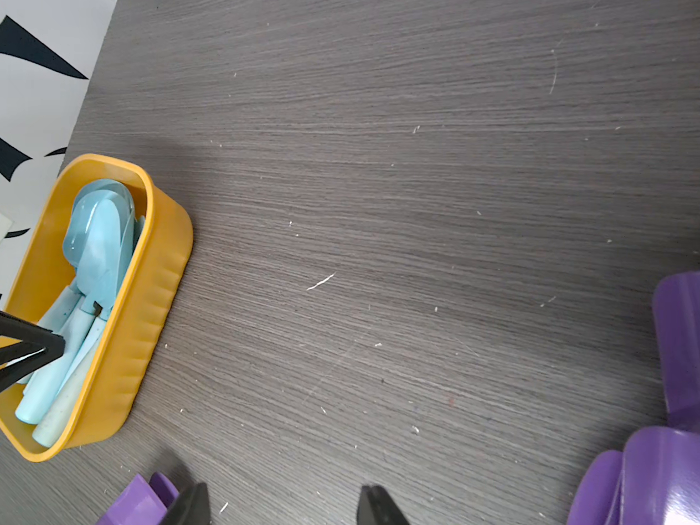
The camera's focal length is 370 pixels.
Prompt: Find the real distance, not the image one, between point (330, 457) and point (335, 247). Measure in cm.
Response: 13.9 cm

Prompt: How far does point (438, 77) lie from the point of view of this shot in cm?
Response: 29.6 cm

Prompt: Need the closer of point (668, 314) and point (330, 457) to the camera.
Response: point (668, 314)

